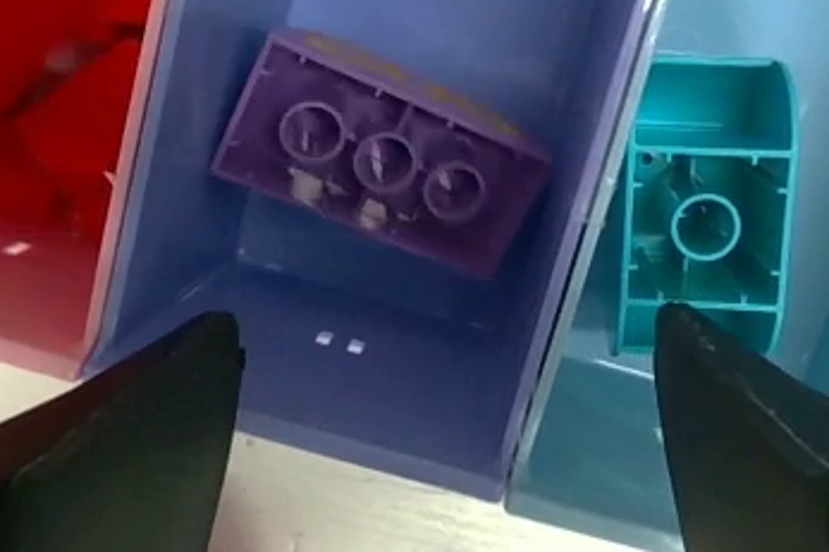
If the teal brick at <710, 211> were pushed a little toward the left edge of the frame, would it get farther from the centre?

No.

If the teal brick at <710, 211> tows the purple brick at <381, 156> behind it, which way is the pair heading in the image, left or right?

Right.

